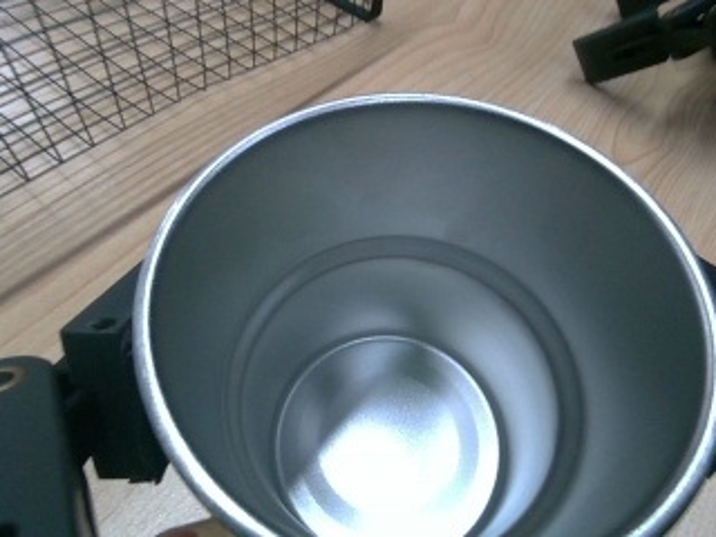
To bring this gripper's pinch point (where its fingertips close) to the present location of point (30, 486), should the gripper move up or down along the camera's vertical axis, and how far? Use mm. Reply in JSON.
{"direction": "down", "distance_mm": 27}

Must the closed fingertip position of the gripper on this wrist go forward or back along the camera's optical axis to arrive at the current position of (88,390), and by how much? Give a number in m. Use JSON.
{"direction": "back", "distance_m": 0.037}

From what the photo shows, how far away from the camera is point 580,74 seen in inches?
9.94

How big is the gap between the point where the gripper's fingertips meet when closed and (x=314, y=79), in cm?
15.8

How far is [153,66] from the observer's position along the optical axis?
0.233m

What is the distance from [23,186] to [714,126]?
1.011ft

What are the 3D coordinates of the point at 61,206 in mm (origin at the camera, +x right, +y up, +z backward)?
(-109, 23, -184)

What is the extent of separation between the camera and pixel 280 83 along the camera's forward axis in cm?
23.2

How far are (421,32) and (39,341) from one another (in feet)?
0.756

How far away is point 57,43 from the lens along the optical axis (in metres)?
0.238

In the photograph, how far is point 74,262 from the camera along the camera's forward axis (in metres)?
0.171

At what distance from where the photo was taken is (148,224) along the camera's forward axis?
18.1 centimetres

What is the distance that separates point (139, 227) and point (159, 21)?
138mm

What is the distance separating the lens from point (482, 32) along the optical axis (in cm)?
26.9

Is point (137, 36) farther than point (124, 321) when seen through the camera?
Yes

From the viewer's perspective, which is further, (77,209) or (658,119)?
(658,119)

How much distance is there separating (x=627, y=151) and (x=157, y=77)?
220 mm

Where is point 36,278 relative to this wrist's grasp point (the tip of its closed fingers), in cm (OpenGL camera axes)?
(-11.7, -0.8, -6.0)

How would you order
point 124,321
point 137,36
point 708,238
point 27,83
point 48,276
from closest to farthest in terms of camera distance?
1. point 124,321
2. point 48,276
3. point 708,238
4. point 27,83
5. point 137,36

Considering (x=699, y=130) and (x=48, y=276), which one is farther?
(x=699, y=130)

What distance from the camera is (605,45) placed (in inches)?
8.81

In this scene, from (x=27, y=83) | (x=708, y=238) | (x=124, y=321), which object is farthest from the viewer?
(x=27, y=83)

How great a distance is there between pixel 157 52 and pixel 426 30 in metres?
0.140

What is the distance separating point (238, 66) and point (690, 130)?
22.2cm

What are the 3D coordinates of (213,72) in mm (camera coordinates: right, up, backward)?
(-68, 93, -233)

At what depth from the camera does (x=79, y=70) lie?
0.228 meters

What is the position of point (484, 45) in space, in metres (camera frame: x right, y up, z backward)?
(0.070, 0.122, -0.262)
